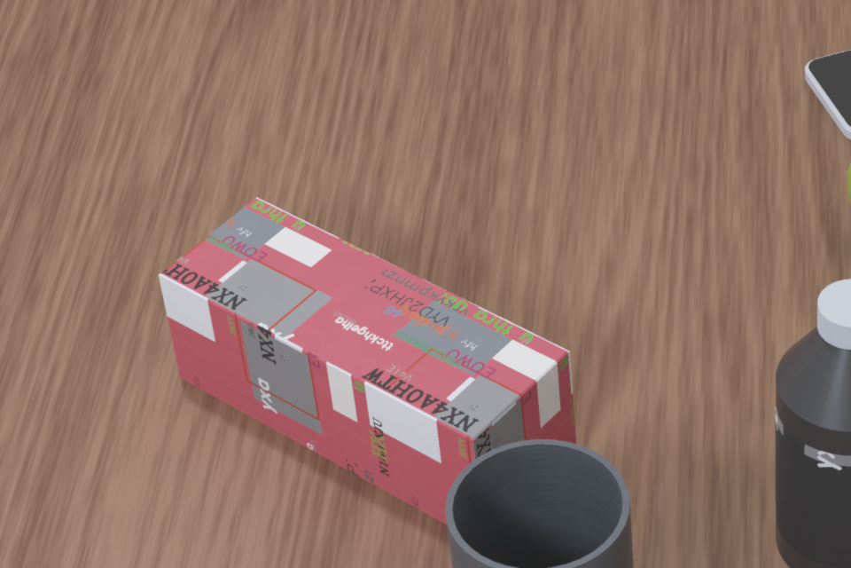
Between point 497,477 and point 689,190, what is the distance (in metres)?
0.322

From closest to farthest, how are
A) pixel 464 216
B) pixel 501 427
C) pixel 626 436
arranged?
pixel 501 427 < pixel 626 436 < pixel 464 216

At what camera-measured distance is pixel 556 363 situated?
120.3cm

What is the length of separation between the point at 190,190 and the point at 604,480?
0.404 metres

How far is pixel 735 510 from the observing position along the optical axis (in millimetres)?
1219

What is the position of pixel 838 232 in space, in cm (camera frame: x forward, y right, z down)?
(135.8, 21.3, -2.6)

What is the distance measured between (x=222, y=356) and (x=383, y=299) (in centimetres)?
9.0

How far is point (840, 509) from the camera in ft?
3.751

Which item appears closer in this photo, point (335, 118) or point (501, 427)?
point (501, 427)

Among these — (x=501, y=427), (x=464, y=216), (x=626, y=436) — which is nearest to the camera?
(x=501, y=427)

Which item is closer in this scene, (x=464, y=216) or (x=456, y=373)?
(x=456, y=373)

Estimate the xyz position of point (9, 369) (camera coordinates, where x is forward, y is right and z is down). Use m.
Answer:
(1.336, -0.211, 0.043)

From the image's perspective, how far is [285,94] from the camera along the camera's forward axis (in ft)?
4.879

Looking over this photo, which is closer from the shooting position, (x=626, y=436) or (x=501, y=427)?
(x=501, y=427)

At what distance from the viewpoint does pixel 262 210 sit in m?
1.302

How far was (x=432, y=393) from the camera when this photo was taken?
1.194 m

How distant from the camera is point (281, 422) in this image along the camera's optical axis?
1.277 m

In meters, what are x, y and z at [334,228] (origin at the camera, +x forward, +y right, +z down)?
(1.396, -0.048, -0.029)

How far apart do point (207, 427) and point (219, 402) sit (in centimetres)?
1.8

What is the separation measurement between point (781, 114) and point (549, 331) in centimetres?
20.9

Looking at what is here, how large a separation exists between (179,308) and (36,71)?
300 mm

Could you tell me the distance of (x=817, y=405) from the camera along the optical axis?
3.657ft

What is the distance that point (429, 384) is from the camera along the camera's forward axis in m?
1.199
